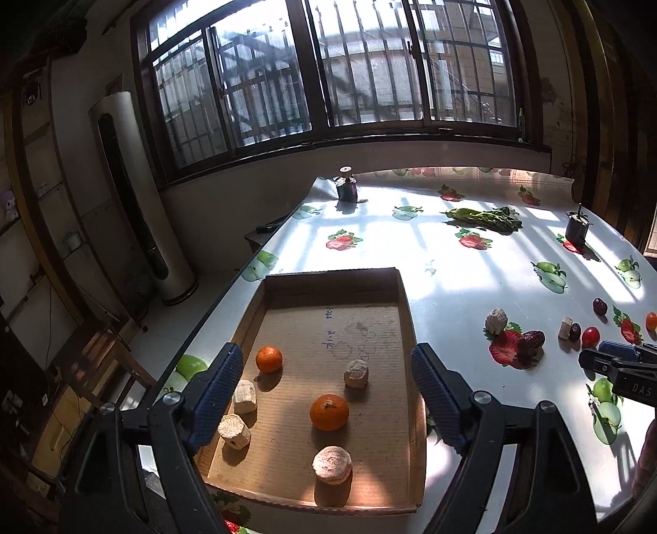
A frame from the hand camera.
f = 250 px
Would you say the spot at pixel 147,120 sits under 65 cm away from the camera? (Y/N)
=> N.
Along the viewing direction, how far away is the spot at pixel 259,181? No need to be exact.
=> About 143 cm.
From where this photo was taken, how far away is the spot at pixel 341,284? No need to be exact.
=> About 36 cm.
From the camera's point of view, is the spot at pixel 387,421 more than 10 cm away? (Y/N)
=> Y.
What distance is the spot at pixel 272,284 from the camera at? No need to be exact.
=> About 38 cm.
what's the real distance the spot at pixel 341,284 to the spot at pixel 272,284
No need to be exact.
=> About 10 cm.
